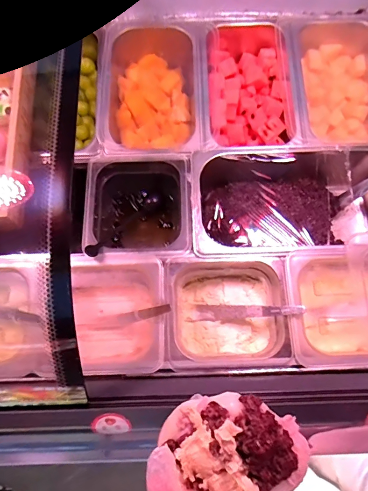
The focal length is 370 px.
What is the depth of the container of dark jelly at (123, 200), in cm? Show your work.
Edge pixels: (84, 205), (190, 205)
True size ≈ 17.4 cm
Apparent size = 190 - 84 = 106 px
Distance = focal length * true size / apparent size = 370 * 17.4 / 106 = 60.7 cm
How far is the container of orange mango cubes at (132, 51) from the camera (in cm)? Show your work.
Edge pixels: (123, 23), (123, 152)
True size ≈ 22.7 cm
Apparent size = 152 - 23 = 129 px
Distance = focal length * true size / apparent size = 370 * 22.7 / 129 = 65.1 cm
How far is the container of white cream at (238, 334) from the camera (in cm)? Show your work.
Edge pixels: (167, 319), (287, 319)
True size ≈ 18.0 cm
Apparent size = 287 - 167 = 120 px
Distance = focal length * true size / apparent size = 370 * 18.0 / 120 = 55.5 cm
